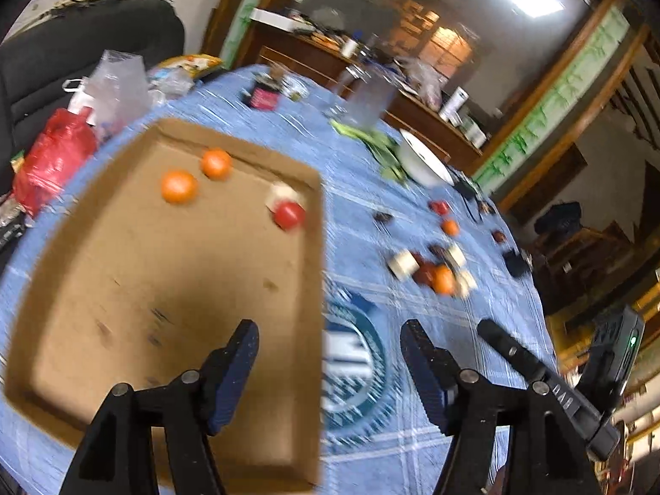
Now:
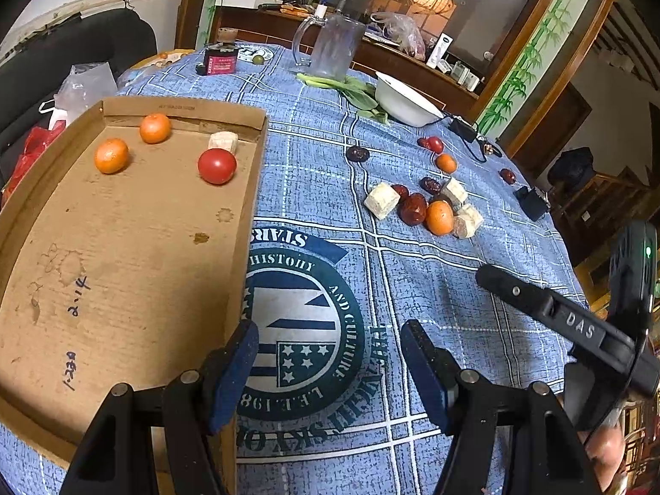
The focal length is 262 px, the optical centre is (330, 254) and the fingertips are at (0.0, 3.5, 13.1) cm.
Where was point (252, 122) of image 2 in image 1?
[307, 179]
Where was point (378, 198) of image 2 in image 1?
[401, 263]
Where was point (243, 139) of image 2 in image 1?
[295, 191]
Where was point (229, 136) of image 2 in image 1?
[287, 188]
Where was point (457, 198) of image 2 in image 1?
[456, 263]
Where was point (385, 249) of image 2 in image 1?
[403, 308]
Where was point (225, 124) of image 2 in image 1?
[281, 174]
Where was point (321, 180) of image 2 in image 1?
[356, 239]
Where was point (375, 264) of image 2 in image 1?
[396, 318]
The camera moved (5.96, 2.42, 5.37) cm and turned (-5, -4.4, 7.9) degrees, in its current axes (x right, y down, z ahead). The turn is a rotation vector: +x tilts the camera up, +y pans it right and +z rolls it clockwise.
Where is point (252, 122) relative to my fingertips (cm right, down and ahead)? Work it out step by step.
Match in image 1: (307, 179)
Lens distortion: too large to triangulate
Depth ≈ 23.4 cm
Right of the camera ≈ -7.9 cm
Down from the camera ≈ -13.4 cm
From the fingertips = (right, down, depth) − fingertips = (-7.9, -13.4, 23.4) − (0.0, 3.5, 13.1) = (-7.9, -16.9, 10.3) cm
If I closed now, would that point be between the fingertips? no
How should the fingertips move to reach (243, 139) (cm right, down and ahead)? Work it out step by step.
Match in image 1: (295, 191)
Lens distortion: too large to triangulate
Depth ≈ 24.4 cm
Right of the camera ≈ -9.1 cm
Down from the camera ≈ -12.1 cm
From the fingertips = (right, down, depth) − fingertips = (-9.1, -12.1, 24.4) − (0.0, 3.5, 13.1) = (-9.1, -15.6, 11.3) cm
If I closed now, would that point be between the fingertips? no
